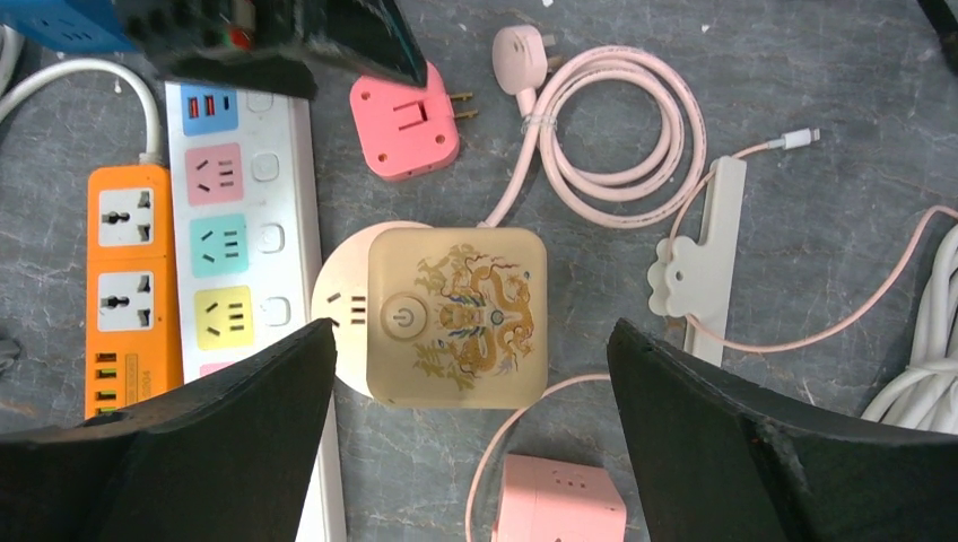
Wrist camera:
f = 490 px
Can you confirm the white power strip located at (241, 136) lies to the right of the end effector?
No
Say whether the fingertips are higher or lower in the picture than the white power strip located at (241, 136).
Lower
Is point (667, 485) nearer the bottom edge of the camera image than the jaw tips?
Yes
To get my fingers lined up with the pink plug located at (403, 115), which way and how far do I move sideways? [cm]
left by 4.2
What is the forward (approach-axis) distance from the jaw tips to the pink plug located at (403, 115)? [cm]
17.4
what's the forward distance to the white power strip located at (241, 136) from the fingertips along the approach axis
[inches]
6.2
